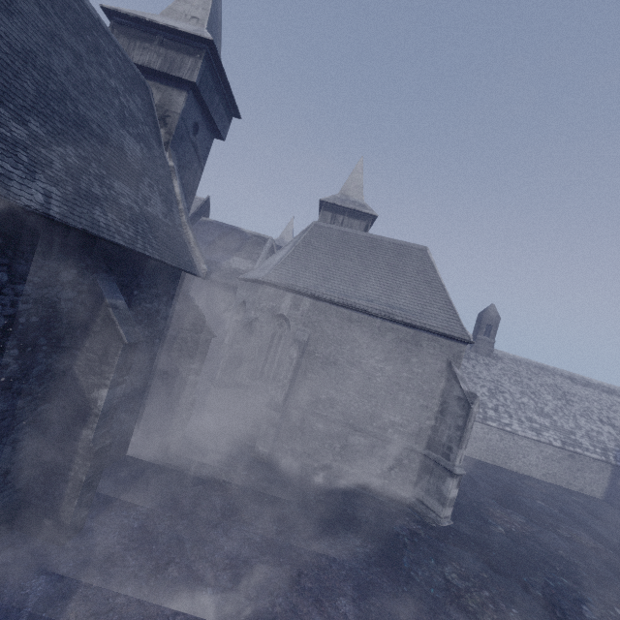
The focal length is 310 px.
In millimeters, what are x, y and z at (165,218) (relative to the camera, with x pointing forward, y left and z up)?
(10430, 4873, 3080)

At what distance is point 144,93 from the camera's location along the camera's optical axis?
11.3 meters

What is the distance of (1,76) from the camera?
5289 millimetres

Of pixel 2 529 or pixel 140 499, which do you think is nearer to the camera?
pixel 2 529

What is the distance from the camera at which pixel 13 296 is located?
214 inches

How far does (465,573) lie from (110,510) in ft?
36.9

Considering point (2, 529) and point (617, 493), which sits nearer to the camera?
point (2, 529)

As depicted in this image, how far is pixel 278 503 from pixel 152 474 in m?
4.42

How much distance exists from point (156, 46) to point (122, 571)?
54.2 feet

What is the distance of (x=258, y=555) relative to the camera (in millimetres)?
8406

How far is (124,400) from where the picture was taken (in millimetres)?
9898

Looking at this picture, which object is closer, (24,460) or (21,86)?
(21,86)

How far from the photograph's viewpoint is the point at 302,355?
1470 centimetres

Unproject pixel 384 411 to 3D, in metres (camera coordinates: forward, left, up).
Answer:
(13.96, -3.34, -4.56)

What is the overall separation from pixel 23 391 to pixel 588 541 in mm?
24036

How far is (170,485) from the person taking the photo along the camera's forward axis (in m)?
10.1

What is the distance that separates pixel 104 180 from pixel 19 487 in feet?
23.6

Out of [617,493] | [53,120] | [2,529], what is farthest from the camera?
[617,493]

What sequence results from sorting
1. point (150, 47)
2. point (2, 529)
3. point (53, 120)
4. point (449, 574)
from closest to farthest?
point (53, 120)
point (2, 529)
point (449, 574)
point (150, 47)

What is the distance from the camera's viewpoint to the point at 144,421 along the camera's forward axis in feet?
37.7

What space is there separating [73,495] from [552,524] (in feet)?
70.5

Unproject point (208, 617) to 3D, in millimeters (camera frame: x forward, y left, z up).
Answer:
(6430, 2100, -6379)

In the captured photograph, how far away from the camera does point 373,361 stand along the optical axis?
561 inches
